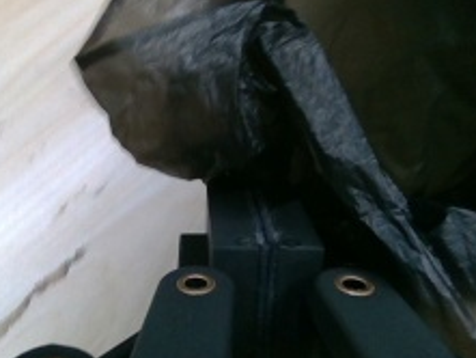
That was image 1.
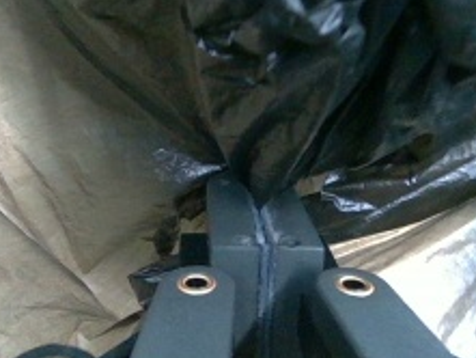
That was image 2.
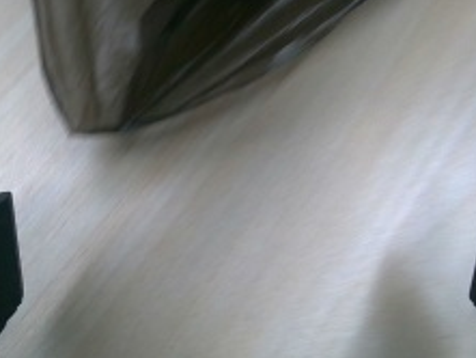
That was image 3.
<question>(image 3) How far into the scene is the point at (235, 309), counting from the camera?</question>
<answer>0.109 meters</answer>
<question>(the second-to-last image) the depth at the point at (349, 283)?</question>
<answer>0.073 meters</answer>
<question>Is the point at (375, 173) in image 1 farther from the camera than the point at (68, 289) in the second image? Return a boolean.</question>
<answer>false</answer>
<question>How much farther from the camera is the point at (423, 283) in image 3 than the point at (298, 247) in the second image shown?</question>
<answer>0.035 meters</answer>
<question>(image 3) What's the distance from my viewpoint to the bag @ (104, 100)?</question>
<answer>0.100 meters</answer>
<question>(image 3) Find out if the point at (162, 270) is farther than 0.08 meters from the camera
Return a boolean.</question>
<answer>true</answer>
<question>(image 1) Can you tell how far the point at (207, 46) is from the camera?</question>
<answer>0.089 meters</answer>
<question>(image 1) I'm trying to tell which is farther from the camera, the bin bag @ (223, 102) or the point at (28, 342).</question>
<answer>the point at (28, 342)</answer>
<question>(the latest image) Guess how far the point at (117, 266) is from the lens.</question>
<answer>0.110 meters</answer>
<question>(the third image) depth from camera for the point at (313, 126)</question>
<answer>0.127 meters</answer>
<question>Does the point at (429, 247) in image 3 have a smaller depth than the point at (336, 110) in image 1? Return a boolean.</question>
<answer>false</answer>
